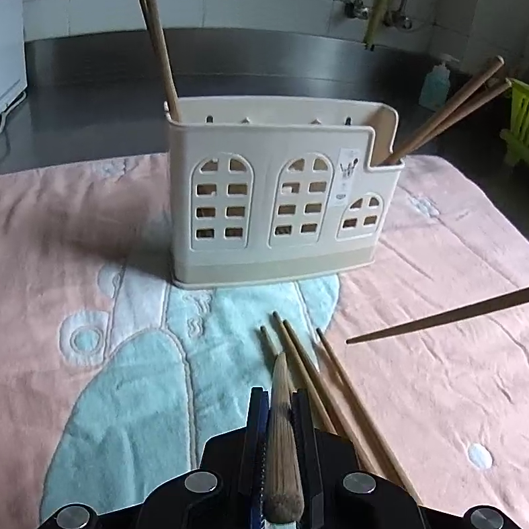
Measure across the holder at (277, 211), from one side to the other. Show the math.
Real size ~ 15.6 cm
Edge pixels: (283, 97), (290, 278)
Apparent size = sqrt((290 - 283)**2 + (278 - 97)**2) = 181 px
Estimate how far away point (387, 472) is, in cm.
24.7
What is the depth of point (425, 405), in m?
0.288
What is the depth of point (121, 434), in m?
0.239
